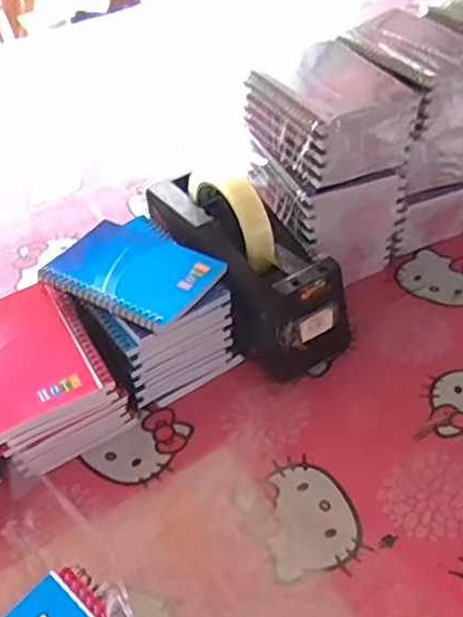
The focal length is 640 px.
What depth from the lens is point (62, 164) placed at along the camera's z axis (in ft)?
2.580

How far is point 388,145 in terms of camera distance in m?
0.507

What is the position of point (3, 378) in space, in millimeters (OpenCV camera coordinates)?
(-161, 50, 451)

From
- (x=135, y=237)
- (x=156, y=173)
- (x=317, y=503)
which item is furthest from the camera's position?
(x=156, y=173)

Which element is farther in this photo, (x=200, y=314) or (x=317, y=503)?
(x=200, y=314)

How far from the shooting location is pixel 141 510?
0.443m

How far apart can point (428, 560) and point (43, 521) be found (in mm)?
261

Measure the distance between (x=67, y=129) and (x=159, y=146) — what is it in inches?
5.99

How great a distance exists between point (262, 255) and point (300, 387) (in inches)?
4.31

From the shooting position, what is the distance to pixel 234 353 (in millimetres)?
527

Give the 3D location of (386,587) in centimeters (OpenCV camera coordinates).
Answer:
(9.7, 17.4, 39.4)

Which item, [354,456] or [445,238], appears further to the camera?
[445,238]

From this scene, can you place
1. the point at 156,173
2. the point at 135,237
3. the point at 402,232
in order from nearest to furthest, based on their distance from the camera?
1. the point at 135,237
2. the point at 402,232
3. the point at 156,173

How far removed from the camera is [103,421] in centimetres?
47.5

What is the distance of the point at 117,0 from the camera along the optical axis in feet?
7.254

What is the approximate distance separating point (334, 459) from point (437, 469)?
0.235 ft

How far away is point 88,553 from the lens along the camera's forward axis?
423 mm

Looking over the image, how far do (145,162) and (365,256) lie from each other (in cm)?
32.1

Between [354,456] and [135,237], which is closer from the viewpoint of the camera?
[354,456]

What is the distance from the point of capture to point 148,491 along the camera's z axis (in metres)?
0.453

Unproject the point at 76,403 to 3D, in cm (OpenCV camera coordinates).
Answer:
(-10.8, 6.6, 44.5)

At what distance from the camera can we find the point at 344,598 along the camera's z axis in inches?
15.40

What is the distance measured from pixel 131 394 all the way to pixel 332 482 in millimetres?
166
